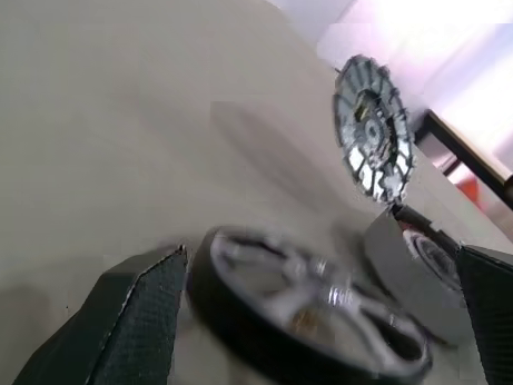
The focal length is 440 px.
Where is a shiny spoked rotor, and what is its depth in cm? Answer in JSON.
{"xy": [374, 136], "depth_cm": 25.7}
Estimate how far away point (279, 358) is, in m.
0.114
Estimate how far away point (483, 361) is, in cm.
9.4
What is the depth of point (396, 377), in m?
0.123
